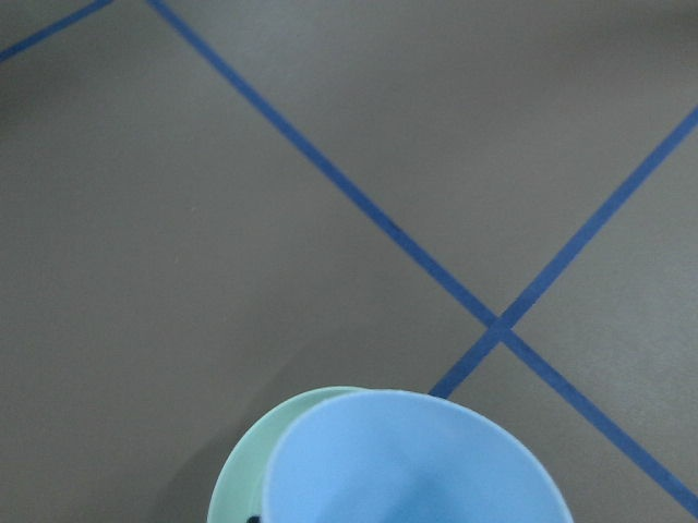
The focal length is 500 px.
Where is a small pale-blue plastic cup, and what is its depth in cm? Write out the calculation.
Location: (372, 457)
Opposite edges: (272, 456), (532, 456)
Size in pixels = 532 - 272 = 260 px
Real size ≈ 9.2 cm
Distance from the camera = focal length * real size / size in pixels = 500 * 9.2 / 260 = 17.7 cm
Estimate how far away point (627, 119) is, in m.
0.415
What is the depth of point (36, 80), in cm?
41.1
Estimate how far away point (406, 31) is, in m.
0.452
